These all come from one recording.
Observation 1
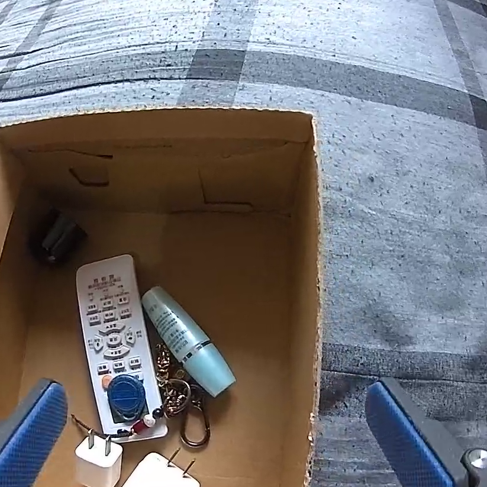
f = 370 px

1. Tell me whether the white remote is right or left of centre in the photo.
left
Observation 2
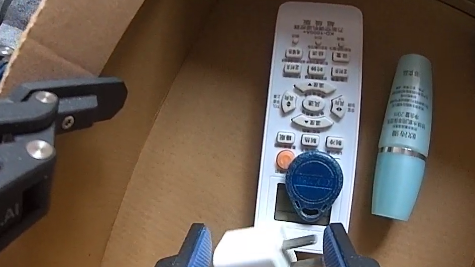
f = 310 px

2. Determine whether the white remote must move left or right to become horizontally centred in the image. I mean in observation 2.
left
